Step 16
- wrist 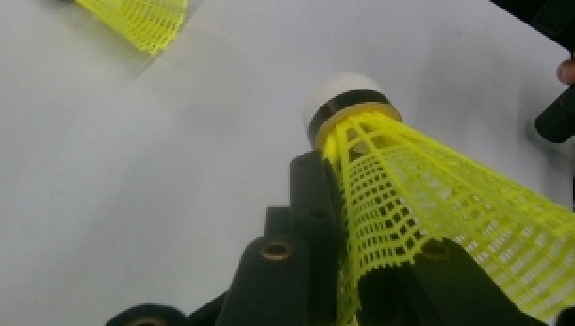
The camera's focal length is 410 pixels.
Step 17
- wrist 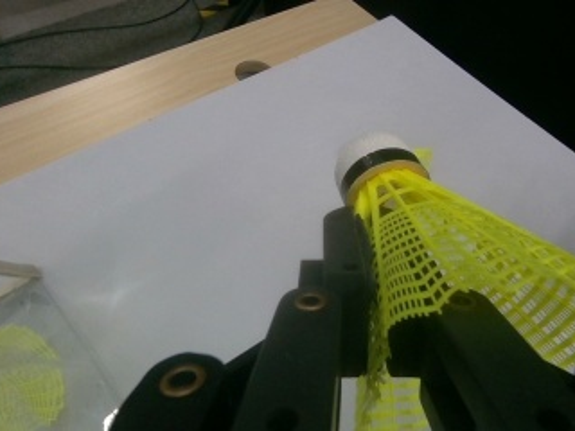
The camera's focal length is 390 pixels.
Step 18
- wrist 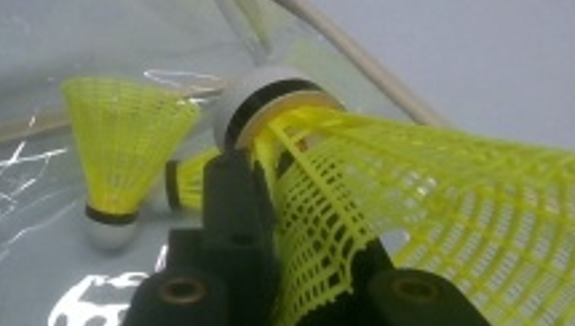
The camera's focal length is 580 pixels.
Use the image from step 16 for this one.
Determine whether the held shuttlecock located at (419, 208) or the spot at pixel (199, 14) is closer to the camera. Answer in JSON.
{"answer": "held shuttlecock located at (419, 208)"}

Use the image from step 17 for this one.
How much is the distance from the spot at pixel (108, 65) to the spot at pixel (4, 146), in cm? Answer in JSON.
{"answer_cm": 114.4}

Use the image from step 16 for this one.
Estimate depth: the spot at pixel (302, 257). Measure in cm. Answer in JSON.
{"answer_cm": 7.0}

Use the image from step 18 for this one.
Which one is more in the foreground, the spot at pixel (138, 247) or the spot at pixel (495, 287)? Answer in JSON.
{"answer": "spot at pixel (495, 287)"}

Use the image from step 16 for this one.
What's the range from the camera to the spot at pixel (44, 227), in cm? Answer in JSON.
{"answer_cm": 16.1}

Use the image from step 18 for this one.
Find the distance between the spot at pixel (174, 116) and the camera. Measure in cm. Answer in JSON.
{"answer_cm": 27.9}

